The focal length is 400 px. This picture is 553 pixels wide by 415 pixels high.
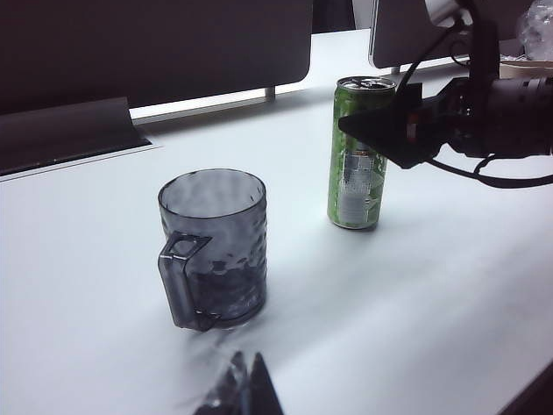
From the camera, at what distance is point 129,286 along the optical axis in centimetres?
34.1

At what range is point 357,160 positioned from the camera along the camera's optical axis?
0.363 meters

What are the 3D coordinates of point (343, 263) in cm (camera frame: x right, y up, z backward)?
(6.1, -5.1, -36.2)

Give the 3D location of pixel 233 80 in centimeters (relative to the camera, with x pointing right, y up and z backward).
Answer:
(-8.3, 24.7, -77.8)

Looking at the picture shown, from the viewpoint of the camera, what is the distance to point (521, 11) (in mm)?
1116

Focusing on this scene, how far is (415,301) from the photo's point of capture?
1.048 ft

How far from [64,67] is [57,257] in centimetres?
36.7

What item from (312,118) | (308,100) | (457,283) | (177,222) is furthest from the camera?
(308,100)

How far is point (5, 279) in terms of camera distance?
352 millimetres

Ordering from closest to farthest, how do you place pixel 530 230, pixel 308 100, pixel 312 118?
1. pixel 530 230
2. pixel 312 118
3. pixel 308 100

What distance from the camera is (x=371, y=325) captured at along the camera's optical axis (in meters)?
0.298

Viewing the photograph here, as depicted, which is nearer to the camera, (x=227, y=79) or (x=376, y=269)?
(x=376, y=269)

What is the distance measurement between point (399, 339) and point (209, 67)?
0.610 meters

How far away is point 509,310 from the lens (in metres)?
0.308

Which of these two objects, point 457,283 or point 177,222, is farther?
point 457,283

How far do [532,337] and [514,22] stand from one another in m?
1.156

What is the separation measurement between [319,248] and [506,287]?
0.163 metres

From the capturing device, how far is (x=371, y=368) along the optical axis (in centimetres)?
26.5

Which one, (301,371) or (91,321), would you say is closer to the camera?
(301,371)

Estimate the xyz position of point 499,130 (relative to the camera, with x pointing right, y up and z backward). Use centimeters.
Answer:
(15.5, 5.4, -27.5)

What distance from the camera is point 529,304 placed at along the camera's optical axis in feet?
1.029

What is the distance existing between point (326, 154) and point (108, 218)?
1.023 feet

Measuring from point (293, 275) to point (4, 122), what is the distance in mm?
499
